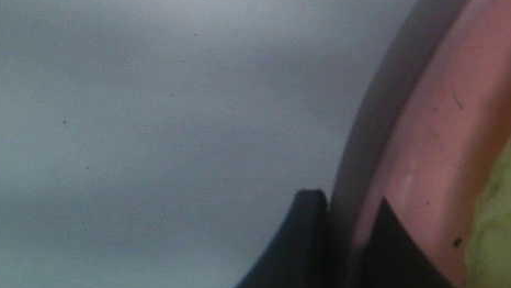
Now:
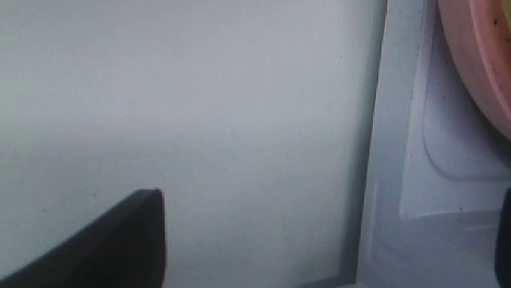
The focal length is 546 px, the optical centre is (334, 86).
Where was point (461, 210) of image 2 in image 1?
out of view
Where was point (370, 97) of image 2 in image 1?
out of view
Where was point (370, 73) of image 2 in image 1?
out of view
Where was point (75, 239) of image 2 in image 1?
on the gripper
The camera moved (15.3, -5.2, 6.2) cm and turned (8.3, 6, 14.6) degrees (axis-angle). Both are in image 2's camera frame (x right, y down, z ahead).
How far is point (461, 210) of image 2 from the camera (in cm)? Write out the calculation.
In image 1: out of view, so can't triangulate
Depth ~ 27.7 cm
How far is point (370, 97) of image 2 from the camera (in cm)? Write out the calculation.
In image 1: out of view, so can't triangulate
Depth ~ 29.8 cm
